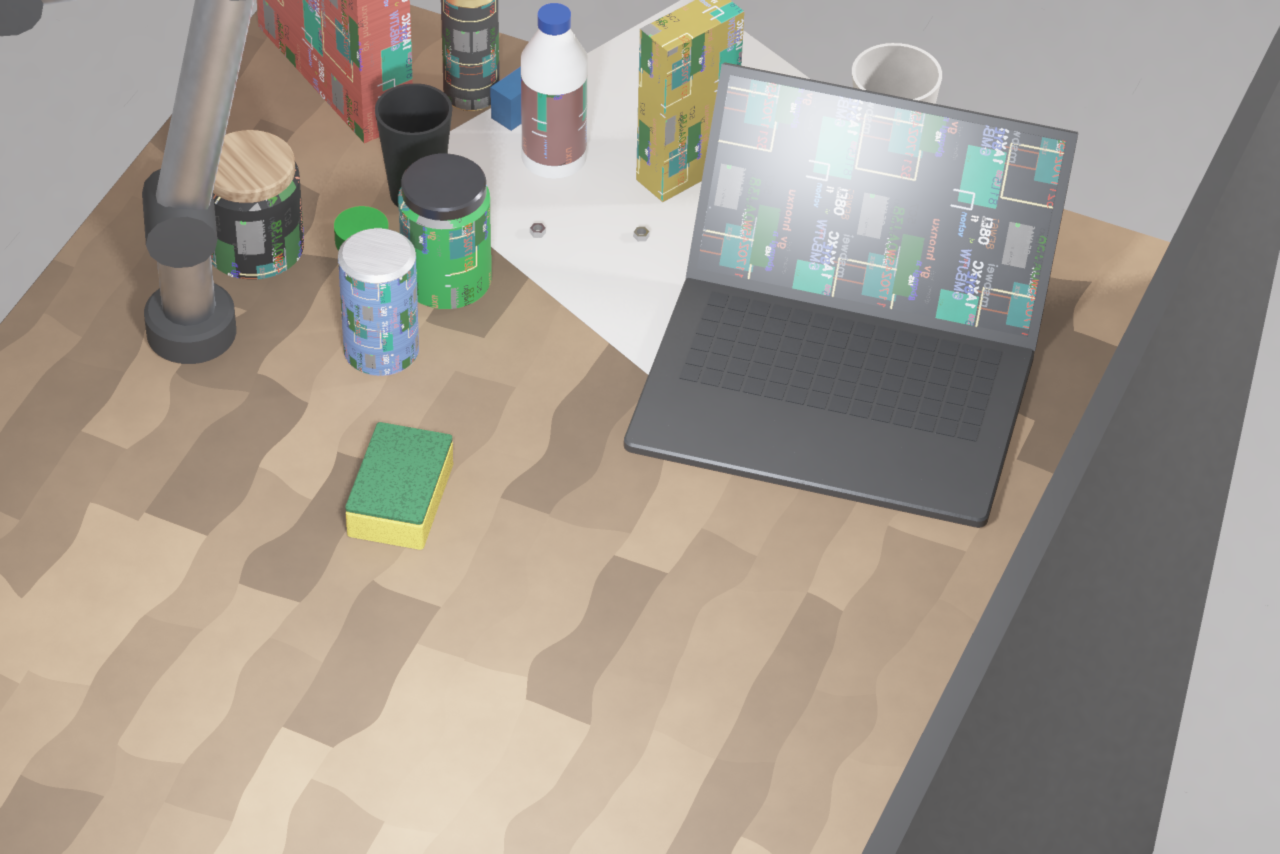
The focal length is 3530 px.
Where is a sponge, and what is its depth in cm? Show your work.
Location: (399, 485)
Edge pixels: (359, 471), (440, 499)
Span in the image = sqrt((440 - 359)^2 + (499 - 471)^2) = 86 px
Physical span ≈ 7.2 cm
Depth = focal length * physical span / span in the image = 3530 * 7.2 / 86 = 295.5 cm
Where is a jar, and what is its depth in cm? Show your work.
Location: (257, 206)
Edge pixels: (256, 278), (261, 131)
Span in the image = sqrt((261 - 256)^2 + (278 - 131)^2) = 147 px
Physical span ≈ 13.1 cm
Depth = focal length * physical span / span in the image = 3530 * 13.1 / 147 = 314.6 cm
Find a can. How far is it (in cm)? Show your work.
Location: (379, 302)
Edge pixels: (375, 229), (382, 375)
Span in the image = sqrt((382 - 375)^2 + (375 - 229)^2) = 146 px
Physical span ≈ 13.1 cm
Depth = focal length * physical span / span in the image = 3530 * 13.1 / 146 = 316.7 cm
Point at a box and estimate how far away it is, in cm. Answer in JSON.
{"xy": [682, 91], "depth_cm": 315.1}
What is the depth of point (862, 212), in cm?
310.4
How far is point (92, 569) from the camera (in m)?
2.920
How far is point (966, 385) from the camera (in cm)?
306.5
